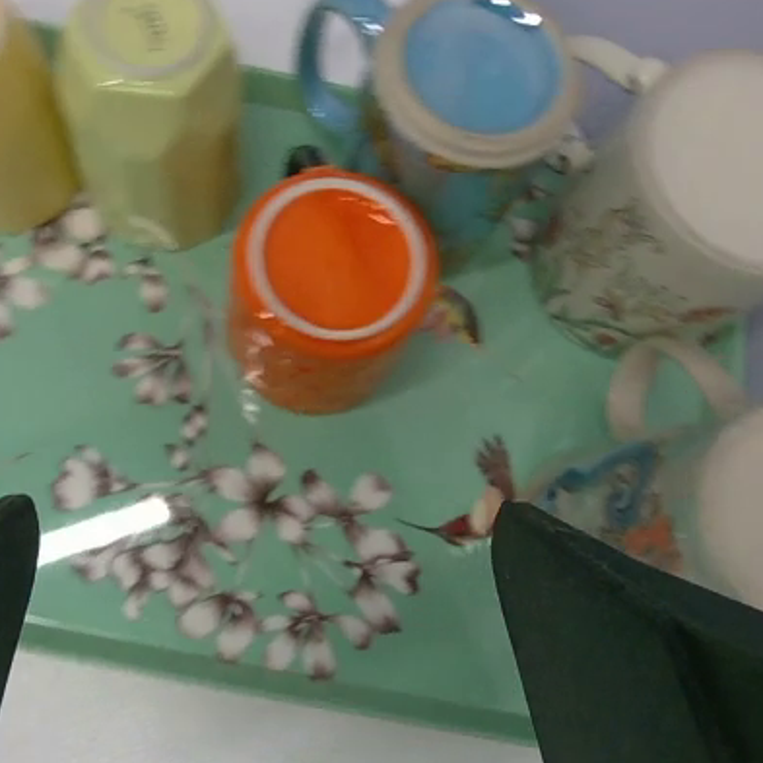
To shift the view from the orange mug at pixel column 332, row 255 toward the cream mug at pixel column 730, row 189, should the camera pan left or right?

right

Sweeping across the picture rightward, which of the orange mug at pixel column 332, row 255 or the cream mug at pixel column 730, row 189 gets touched last?

the cream mug

